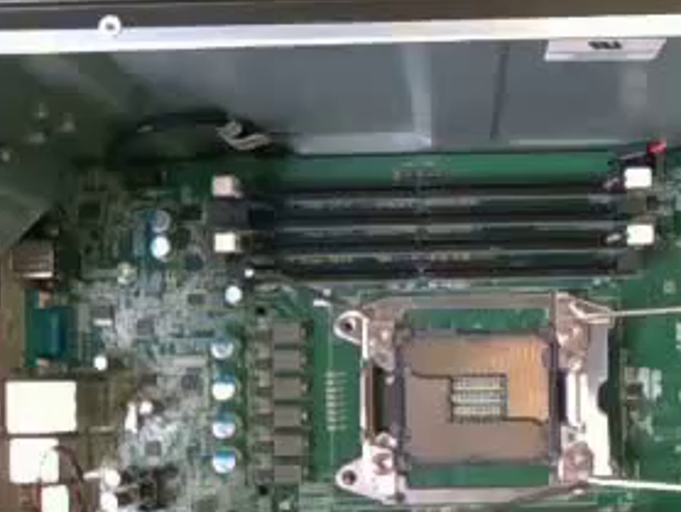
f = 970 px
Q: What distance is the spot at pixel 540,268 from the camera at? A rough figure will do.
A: The depth of the spot at pixel 540,268 is 35 centimetres.
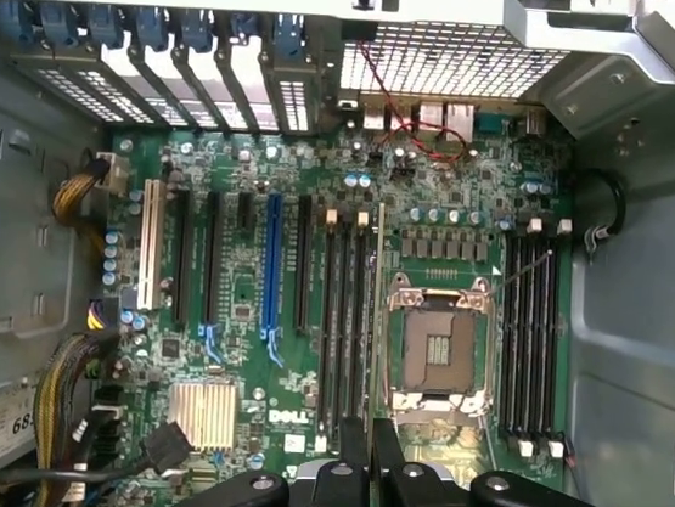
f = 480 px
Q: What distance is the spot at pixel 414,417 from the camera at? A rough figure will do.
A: The depth of the spot at pixel 414,417 is 32 centimetres.
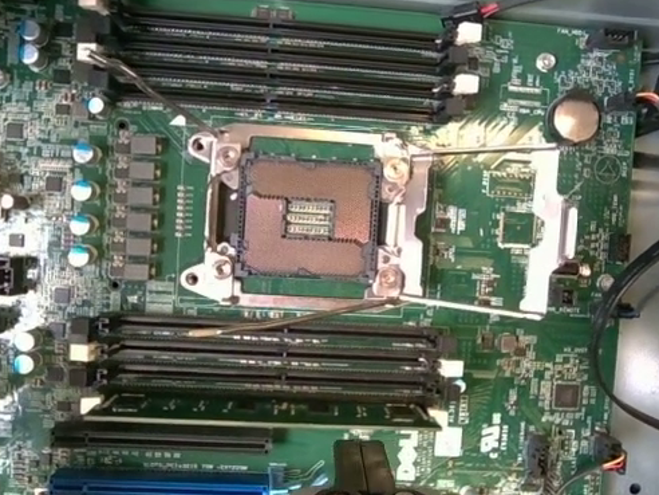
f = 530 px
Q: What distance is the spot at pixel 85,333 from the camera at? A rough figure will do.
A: The depth of the spot at pixel 85,333 is 20 centimetres.
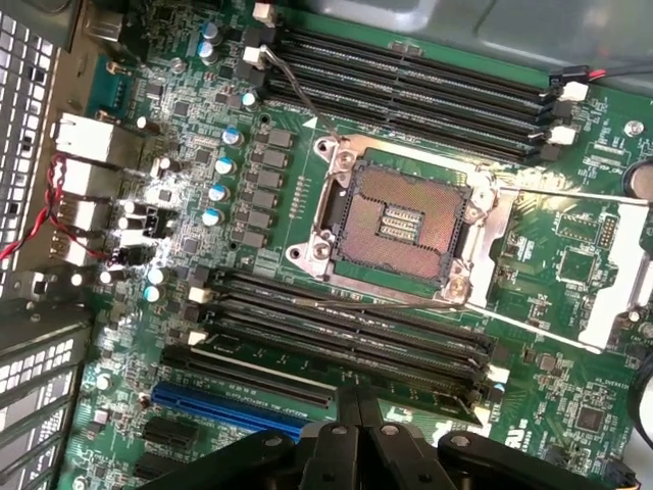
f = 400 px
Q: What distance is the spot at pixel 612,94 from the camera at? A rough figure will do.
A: The depth of the spot at pixel 612,94 is 20 centimetres.
